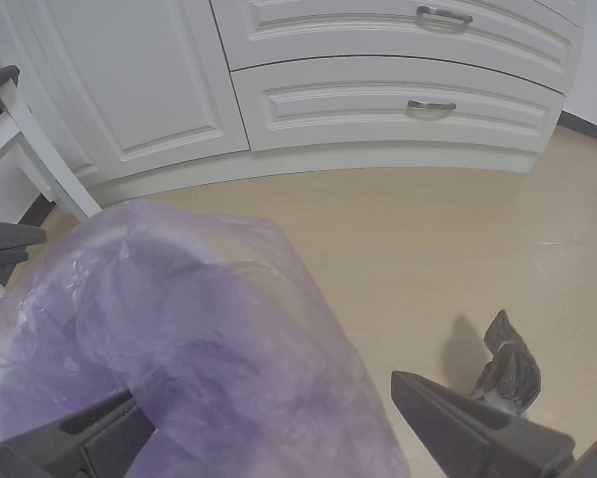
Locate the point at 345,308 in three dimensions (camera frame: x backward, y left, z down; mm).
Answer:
(-344, -73, 105)

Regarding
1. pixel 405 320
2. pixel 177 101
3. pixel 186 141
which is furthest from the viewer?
pixel 186 141

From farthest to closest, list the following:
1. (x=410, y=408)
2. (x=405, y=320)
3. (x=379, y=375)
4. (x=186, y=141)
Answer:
(x=186, y=141) → (x=405, y=320) → (x=379, y=375) → (x=410, y=408)

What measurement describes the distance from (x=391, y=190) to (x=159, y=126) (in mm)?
546

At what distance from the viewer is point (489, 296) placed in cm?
32.6

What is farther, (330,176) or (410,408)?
(330,176)

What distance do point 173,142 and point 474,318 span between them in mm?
698

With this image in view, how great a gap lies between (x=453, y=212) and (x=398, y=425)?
16.45 inches

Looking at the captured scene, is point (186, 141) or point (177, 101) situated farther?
point (186, 141)

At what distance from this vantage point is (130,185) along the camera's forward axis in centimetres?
58.4

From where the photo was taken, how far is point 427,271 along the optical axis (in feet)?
1.22

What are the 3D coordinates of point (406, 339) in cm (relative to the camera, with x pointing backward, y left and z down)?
(-30.3, -15.8, 14.1)

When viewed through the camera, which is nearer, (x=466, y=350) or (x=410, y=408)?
(x=410, y=408)

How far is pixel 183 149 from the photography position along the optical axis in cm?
50.6

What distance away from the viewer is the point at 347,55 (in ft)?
1.20

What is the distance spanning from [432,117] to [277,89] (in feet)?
1.09

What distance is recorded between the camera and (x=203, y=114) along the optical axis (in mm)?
446

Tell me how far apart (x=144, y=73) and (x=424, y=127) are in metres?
0.60

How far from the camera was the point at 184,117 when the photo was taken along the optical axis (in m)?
0.45

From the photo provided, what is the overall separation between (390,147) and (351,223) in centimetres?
22.3

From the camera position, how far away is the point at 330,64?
38.0cm

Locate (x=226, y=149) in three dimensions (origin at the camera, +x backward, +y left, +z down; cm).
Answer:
(-51.6, 16.4, -21.0)

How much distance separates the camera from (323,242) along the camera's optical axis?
433 millimetres
